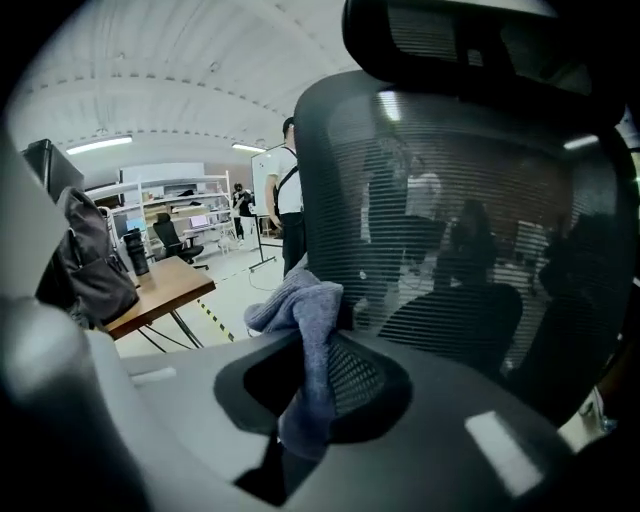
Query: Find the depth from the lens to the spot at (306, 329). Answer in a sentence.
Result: The distance between the lens and the spot at (306, 329) is 3.5 inches.
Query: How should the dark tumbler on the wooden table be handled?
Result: Keep it upright and grip it gently around the sides
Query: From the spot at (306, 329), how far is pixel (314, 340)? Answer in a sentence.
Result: A straight line from the spot at (306, 329) to pixel (314, 340) would be 0.3 inches long.
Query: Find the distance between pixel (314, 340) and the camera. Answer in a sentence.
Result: The range from the camera to pixel (314, 340) is 3.4 inches.
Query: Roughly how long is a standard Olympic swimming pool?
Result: 50 metres
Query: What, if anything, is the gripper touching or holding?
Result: A bluish-grey cloth
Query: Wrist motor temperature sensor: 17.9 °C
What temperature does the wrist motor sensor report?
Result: 17.9 °C
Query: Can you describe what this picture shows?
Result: A wrist or gripper camera looks past a bluish-grey cloth at a black mesh office chair in a bright workspace, with a wooden table, a dark backpack, shelves and people in the background.
